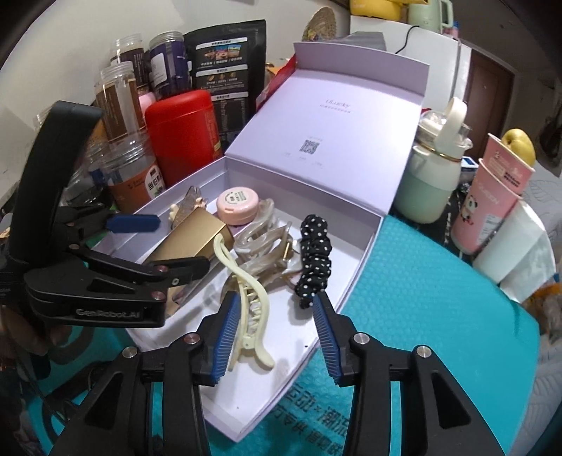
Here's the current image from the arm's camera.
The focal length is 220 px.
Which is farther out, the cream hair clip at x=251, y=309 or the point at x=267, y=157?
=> The point at x=267, y=157
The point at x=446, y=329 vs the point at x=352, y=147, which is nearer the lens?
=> The point at x=446, y=329
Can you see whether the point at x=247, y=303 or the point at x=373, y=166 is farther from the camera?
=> The point at x=373, y=166
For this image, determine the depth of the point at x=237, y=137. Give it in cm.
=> 28.0 centimetres
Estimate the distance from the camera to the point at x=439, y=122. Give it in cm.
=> 18.5 centimetres
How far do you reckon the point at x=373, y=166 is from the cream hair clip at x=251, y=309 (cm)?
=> 18.7 centimetres
